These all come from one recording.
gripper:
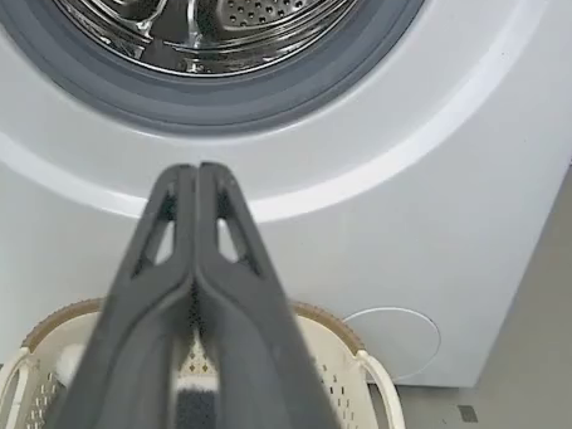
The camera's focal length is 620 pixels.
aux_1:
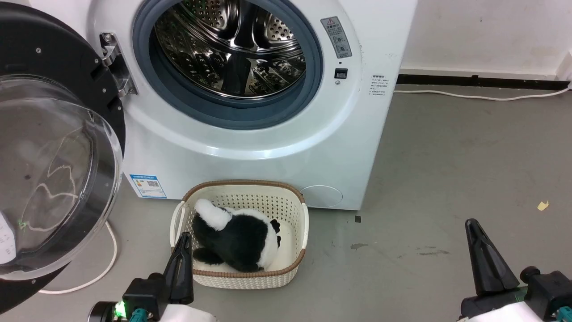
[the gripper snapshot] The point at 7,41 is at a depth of 0.439 metres.
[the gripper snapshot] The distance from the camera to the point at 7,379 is 0.484 metres.
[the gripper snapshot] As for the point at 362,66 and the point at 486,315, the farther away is the point at 486,315.
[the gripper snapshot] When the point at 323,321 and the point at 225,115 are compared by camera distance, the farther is the point at 323,321.
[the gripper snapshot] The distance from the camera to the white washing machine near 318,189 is 0.529 metres.
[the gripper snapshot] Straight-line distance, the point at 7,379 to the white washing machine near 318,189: 0.297 metres.
